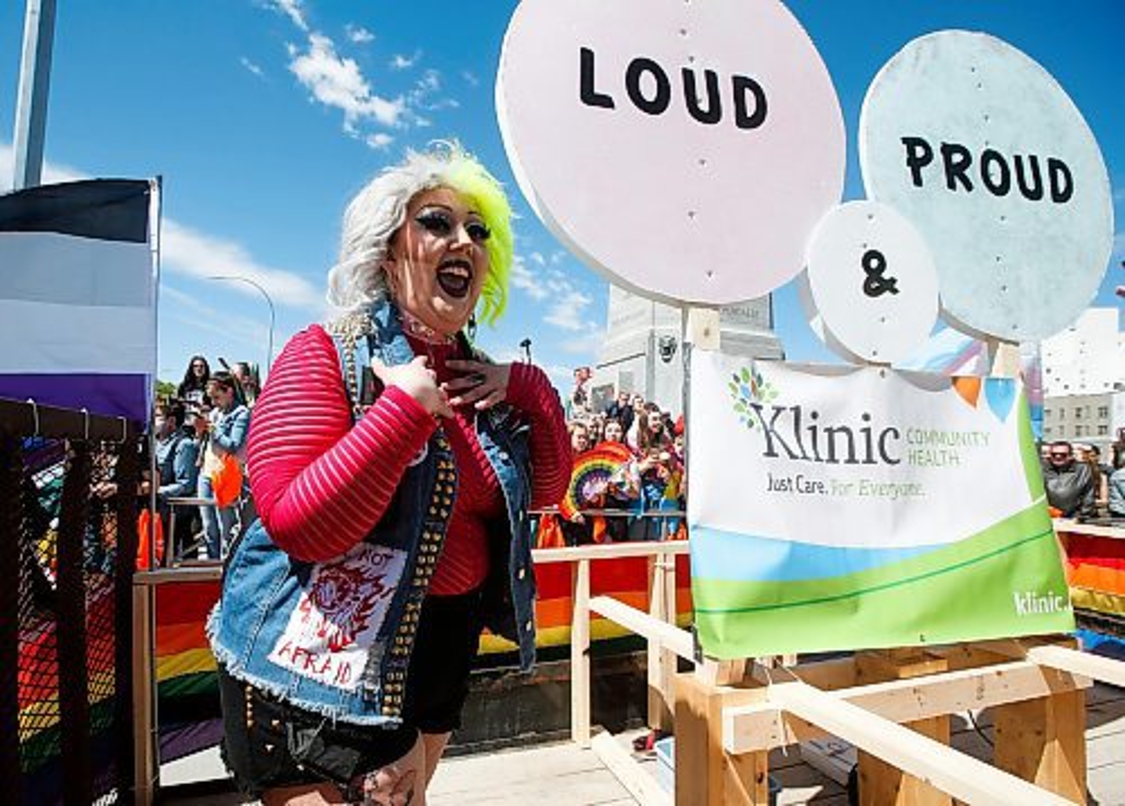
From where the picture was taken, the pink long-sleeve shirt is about 4.9 ft away.
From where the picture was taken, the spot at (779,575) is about 6.6 ft away.
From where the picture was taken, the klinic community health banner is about 7.0 ft away.
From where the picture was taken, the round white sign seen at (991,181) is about 8.0 ft away.
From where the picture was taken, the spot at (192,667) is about 10.4 ft away.
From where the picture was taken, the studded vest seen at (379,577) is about 5.3 ft away.
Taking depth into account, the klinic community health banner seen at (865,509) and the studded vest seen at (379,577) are 3.9 ft apart.
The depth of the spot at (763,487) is 6.7 ft.
